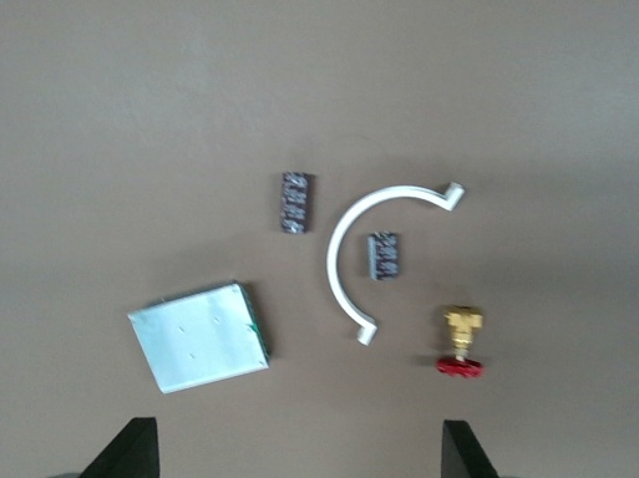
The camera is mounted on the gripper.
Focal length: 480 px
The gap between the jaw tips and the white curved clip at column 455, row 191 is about 0.378 m.
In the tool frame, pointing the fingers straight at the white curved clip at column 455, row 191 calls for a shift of 0.136 m right and 0.107 m up.
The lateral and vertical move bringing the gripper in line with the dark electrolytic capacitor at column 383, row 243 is 0.065 m right and 0.054 m up.
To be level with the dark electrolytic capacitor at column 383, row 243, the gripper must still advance 0.346 m.
